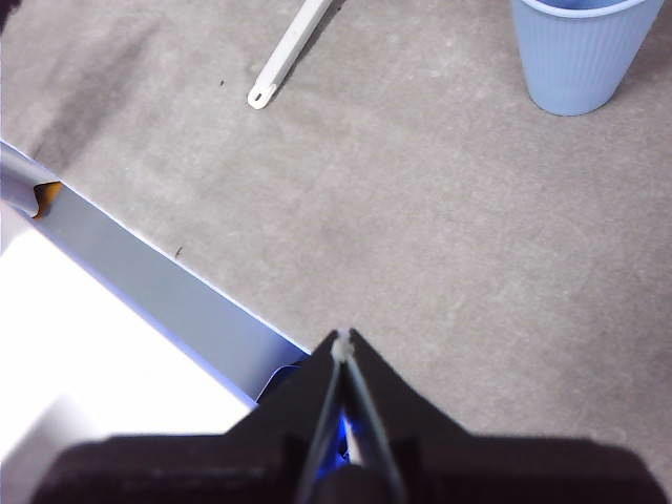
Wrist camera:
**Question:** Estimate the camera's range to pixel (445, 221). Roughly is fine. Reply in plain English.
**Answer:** The distance from the camera to pixel (445, 221) is 32cm.

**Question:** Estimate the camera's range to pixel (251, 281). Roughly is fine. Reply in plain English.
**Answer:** The distance from the camera to pixel (251, 281) is 36cm.

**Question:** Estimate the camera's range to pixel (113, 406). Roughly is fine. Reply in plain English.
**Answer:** The distance from the camera to pixel (113, 406) is 36cm.

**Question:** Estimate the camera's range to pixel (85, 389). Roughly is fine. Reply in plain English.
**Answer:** The distance from the camera to pixel (85, 389) is 37cm.

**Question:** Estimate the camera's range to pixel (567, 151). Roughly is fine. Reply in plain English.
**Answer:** The distance from the camera to pixel (567, 151) is 31cm.

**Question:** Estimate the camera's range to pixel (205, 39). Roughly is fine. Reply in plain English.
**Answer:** The distance from the camera to pixel (205, 39) is 45cm.

